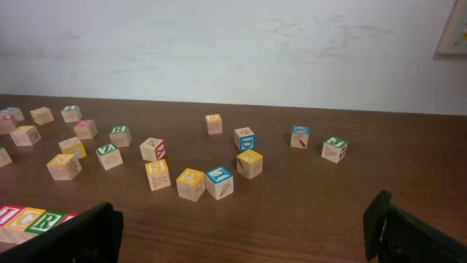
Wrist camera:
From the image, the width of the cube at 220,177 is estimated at 1.6 inches.
